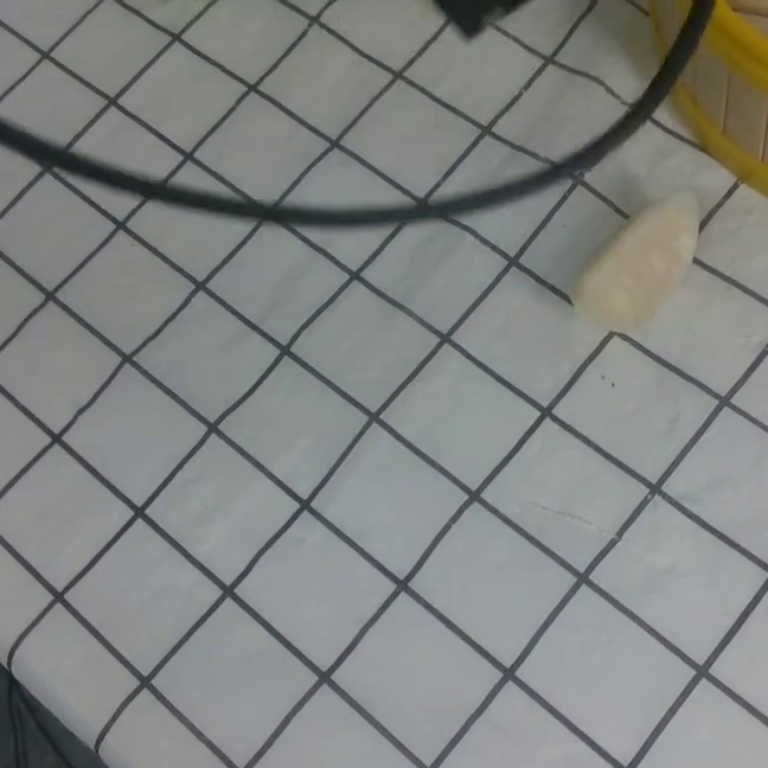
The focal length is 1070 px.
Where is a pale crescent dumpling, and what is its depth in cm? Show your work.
Position in the image: (638, 268)
Edge pixels: (592, 322), (696, 201)
Span in the image = sqrt((696 - 592)^2 + (322 - 201)^2) = 160 px
Real span ≈ 5.8 cm
Depth = focal length * real span / span in the image = 1070 * 5.8 / 160 = 38.8 cm
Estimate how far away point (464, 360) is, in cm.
40.6
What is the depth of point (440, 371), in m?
0.406
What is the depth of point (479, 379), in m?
0.402
